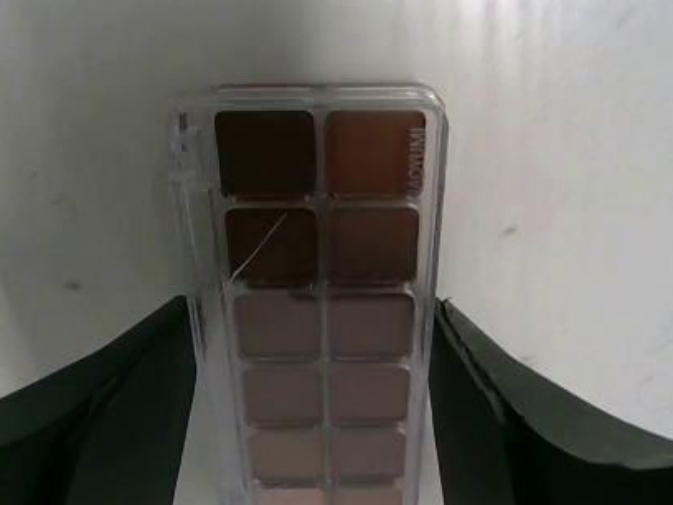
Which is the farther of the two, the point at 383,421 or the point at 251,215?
the point at 383,421

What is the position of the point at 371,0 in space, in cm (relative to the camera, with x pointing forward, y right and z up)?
(12.3, 0.7, 4.8)

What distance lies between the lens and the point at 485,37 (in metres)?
0.13

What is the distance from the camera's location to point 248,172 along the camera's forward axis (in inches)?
5.08

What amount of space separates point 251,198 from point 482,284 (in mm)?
59

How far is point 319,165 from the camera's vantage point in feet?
0.42

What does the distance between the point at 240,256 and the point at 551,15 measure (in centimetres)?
8.0

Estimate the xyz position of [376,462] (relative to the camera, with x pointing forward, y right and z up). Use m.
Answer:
(0.165, 0.010, -0.054)

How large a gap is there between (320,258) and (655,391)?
0.10m

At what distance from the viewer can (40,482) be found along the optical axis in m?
0.07

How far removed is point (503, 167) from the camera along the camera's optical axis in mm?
140

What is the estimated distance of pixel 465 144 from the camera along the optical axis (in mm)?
137

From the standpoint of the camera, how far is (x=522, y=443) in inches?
2.94

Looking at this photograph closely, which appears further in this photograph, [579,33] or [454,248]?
[454,248]

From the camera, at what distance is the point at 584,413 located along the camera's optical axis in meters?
0.08
